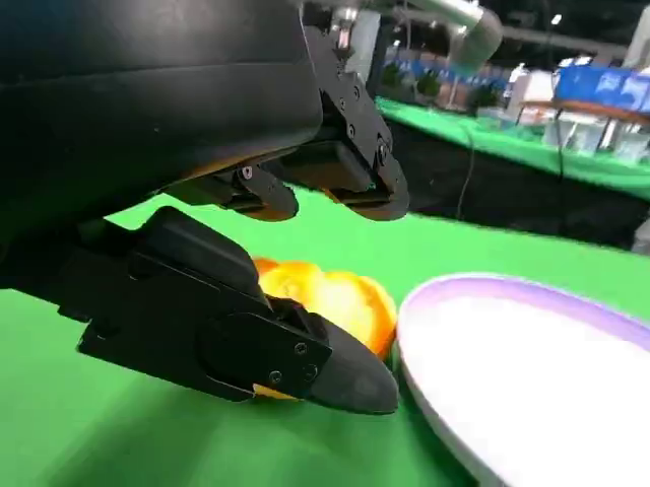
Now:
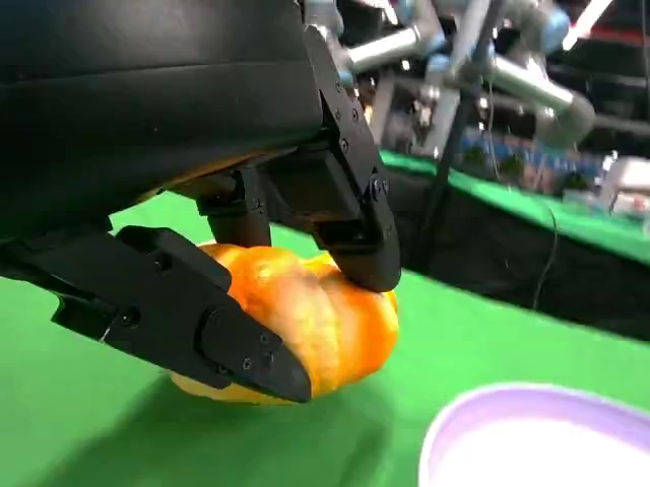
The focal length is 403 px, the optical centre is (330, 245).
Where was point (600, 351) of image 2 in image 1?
[510, 245]
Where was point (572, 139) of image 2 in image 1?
[483, 57]
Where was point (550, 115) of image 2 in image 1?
[462, 32]
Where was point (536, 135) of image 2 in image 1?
[450, 53]
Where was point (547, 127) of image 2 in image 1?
[460, 46]
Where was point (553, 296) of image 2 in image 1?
[472, 206]
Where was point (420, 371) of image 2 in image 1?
[377, 276]
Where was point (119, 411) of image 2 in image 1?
hidden
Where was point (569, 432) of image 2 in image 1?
[489, 302]
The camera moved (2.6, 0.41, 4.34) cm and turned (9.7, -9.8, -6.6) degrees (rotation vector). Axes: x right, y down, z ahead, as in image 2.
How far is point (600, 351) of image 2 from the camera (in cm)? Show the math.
In image 1: (510, 245)
Lens distortion: small
With the camera's turn undone = (510, 245) rotated by (-9.7, 9.8, 6.6) degrees = (600, 345)
Parallax in y = 345 - 351 = -6 px, too small to triangulate
Estimated depth ~ 35.8 cm
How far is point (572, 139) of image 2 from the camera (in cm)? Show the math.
In image 1: (483, 57)
Lens distortion: small
With the camera's turn undone = (483, 57) rotated by (-9.7, 9.8, 6.6) degrees = (574, 145)
Parallax in y = 145 - 139 = 6 px, too small to triangulate
Estimated depth ~ 133.6 cm
